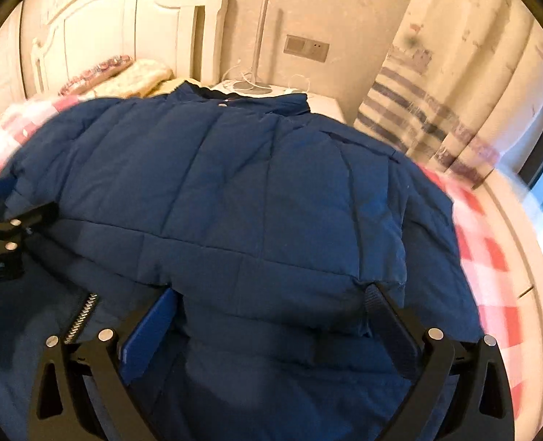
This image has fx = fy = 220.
### Compute the depth of the striped curtain at 432,105 in camera coordinates. No need to be exact.
Approximately 16 inches

### Please determine whether pixel 291,238 is closer to the camera than pixel 323,71.
Yes

### how far is it the striped curtain at 432,105 to pixel 291,238
No need to be exact.
Approximately 23 inches

### Camera-to-pixel 214,374 range? No need to be exact.
Approximately 3 inches

